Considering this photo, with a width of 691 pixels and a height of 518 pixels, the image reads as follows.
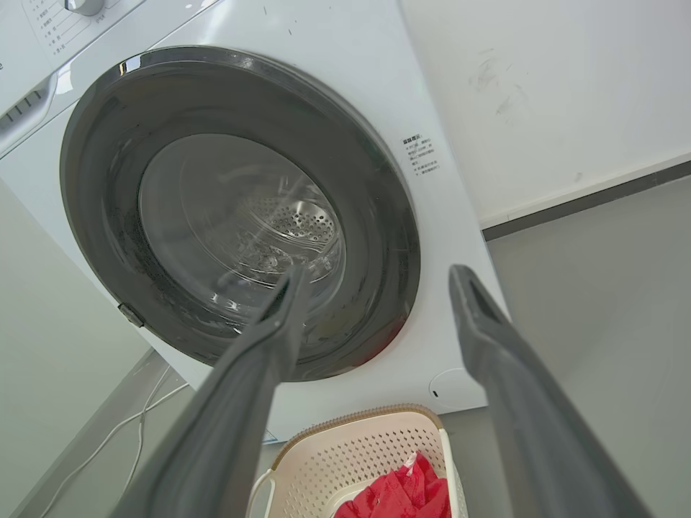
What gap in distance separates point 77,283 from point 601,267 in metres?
1.595

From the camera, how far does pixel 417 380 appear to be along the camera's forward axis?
0.604 m

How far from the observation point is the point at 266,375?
0.082 m

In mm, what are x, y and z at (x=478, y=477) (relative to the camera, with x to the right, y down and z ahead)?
(213, 354, 560)

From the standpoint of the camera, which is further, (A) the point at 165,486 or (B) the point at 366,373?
(B) the point at 366,373

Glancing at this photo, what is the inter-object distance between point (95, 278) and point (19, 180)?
173 millimetres

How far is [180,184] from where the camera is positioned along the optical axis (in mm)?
515

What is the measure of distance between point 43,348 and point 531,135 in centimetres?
156.0

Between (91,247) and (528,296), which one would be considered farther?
(528,296)

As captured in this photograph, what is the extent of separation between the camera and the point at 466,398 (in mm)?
613

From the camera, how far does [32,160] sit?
0.505 m

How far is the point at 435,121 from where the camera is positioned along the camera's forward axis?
382mm

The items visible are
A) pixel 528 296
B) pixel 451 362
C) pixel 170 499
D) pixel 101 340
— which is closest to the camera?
pixel 170 499

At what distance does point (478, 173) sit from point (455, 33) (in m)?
0.358

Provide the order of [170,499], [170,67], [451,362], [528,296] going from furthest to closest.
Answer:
1. [528,296]
2. [451,362]
3. [170,67]
4. [170,499]

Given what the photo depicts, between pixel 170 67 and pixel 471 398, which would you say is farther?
pixel 471 398

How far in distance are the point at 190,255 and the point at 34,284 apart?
36.33 inches

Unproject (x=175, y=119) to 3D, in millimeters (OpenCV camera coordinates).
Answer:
(-193, -158, 414)

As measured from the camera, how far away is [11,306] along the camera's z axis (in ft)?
3.563

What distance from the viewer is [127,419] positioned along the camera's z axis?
1241 millimetres

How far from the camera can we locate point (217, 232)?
1.877ft

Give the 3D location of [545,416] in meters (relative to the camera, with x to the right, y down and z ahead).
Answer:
(0.036, 0.029, 0.062)

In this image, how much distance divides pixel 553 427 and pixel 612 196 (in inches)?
45.39
